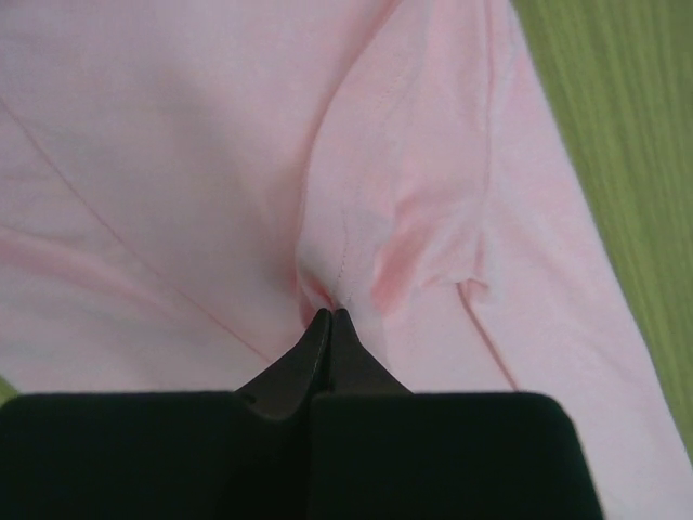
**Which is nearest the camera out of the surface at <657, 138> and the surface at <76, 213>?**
The surface at <76, 213>.

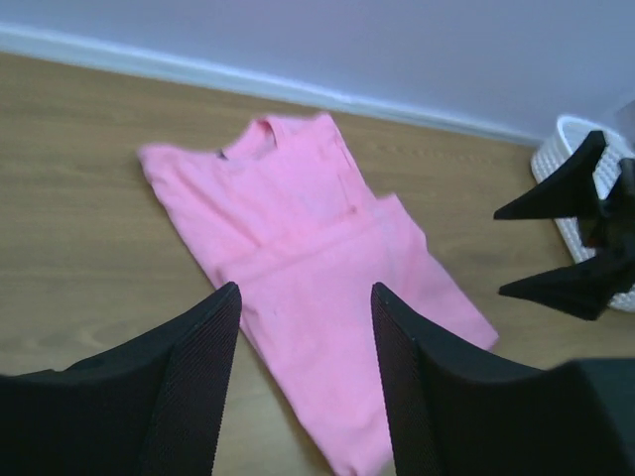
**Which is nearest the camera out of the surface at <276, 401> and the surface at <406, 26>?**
The surface at <276, 401>.

